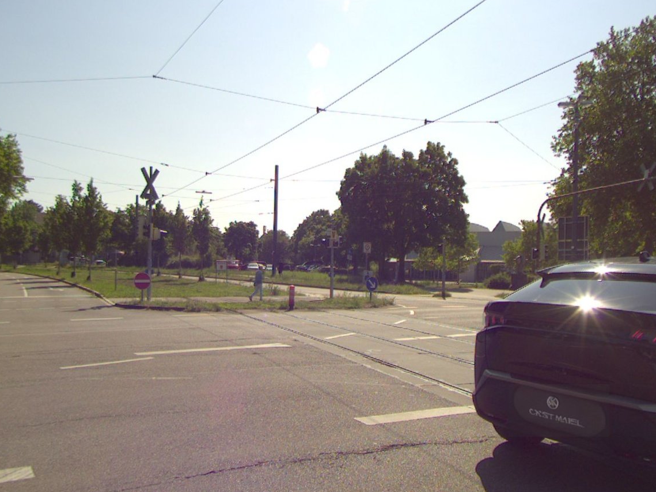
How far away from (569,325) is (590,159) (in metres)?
40.5

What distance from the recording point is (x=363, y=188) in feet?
169

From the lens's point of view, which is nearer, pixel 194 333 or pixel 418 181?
pixel 194 333

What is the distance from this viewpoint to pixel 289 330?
12132mm

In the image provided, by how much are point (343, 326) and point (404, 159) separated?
129 ft

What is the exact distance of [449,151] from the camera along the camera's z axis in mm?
56082

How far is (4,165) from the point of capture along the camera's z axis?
50.4m

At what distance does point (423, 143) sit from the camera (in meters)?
55.2

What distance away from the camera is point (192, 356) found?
8102 mm

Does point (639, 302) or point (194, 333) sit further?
point (194, 333)

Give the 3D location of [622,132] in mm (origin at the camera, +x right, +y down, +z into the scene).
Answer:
(17937, -6658, 36684)

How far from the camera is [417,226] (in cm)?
5409

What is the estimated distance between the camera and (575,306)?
3.35m

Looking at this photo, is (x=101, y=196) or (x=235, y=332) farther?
(x=101, y=196)

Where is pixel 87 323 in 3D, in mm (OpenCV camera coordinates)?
(-5456, 1683, 12360)

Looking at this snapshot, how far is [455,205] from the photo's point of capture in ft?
166

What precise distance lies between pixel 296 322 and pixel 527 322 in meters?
10.1

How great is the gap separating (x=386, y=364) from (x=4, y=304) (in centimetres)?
1416

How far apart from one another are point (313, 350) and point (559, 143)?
136 ft

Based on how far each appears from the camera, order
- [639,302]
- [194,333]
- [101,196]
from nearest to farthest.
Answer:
[639,302], [194,333], [101,196]

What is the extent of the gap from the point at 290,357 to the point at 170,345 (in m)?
2.13

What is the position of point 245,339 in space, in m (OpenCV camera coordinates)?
(-1.53, 1.66, 10.37)

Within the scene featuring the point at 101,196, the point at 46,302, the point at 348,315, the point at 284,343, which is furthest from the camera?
the point at 101,196
